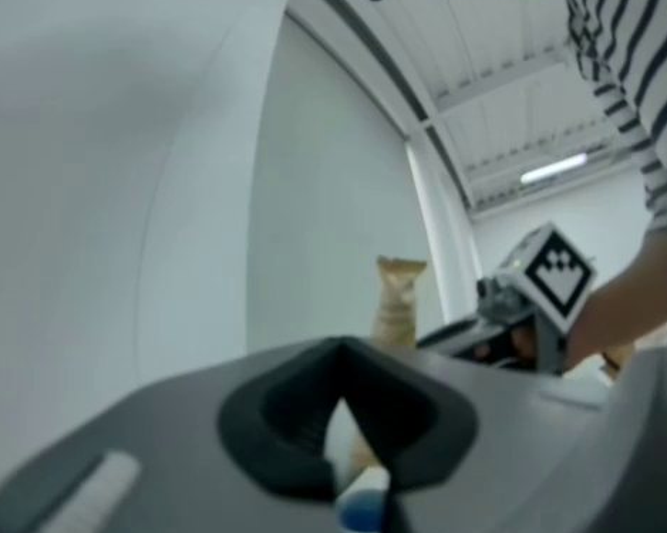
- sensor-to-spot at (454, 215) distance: 217.8cm
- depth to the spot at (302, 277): 48.4cm
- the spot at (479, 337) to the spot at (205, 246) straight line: 24.3cm
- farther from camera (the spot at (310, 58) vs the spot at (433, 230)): the spot at (433, 230)
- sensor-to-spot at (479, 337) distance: 14.9cm
